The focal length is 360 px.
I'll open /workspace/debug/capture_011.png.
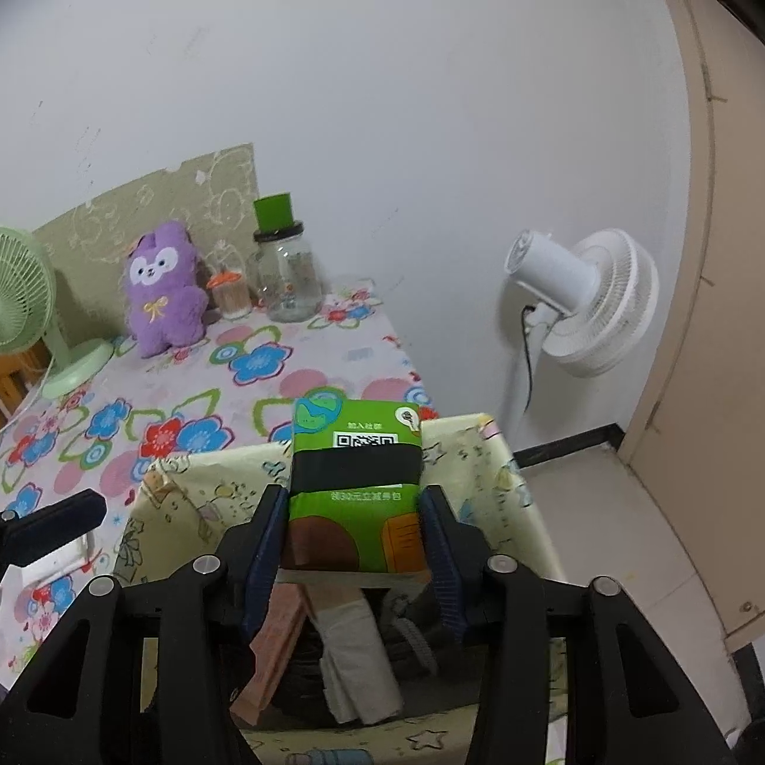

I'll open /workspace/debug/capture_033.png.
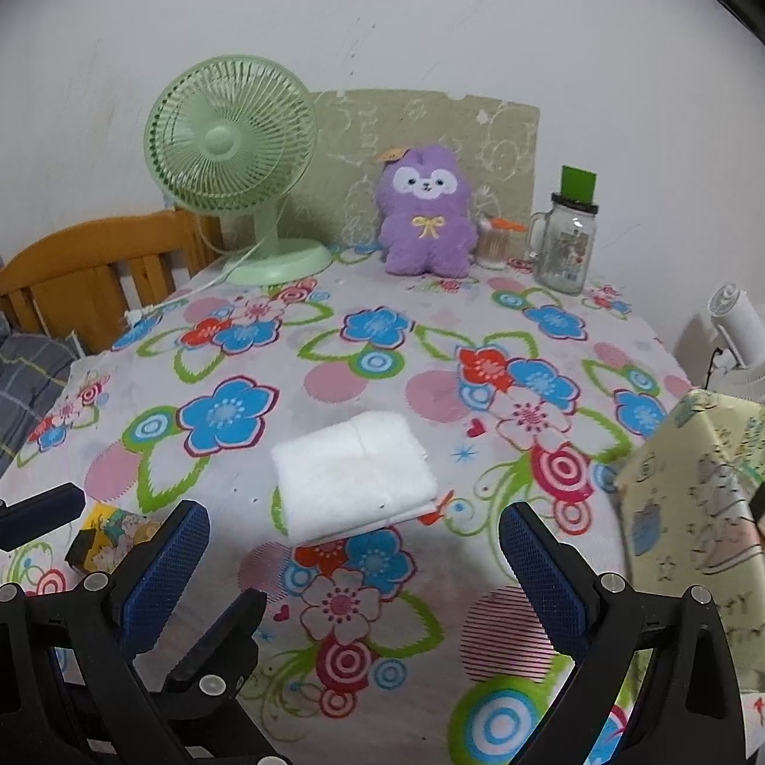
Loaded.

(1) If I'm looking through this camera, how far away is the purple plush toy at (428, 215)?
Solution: Looks like 43.4cm.
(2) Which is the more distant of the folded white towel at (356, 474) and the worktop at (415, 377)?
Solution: That's the worktop.
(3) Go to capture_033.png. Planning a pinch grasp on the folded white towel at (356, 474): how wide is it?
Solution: I'd estimate 8.9cm.
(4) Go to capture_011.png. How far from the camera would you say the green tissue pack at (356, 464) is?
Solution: The green tissue pack at (356, 464) sits about 12.4cm away.
